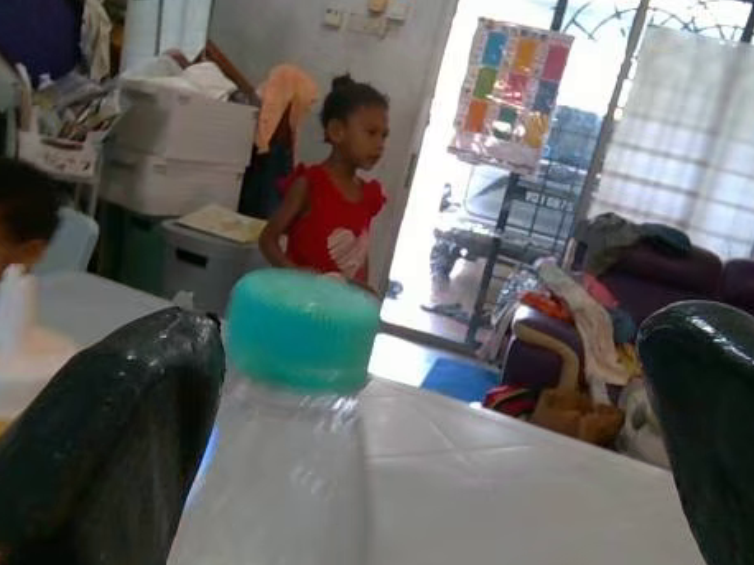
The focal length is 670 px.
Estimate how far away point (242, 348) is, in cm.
12.4
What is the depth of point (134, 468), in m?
0.068
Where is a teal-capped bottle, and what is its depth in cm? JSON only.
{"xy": [252, 557], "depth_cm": 12.3}
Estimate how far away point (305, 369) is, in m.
0.121
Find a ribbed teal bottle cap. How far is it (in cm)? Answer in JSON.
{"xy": [300, 330], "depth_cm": 12.0}
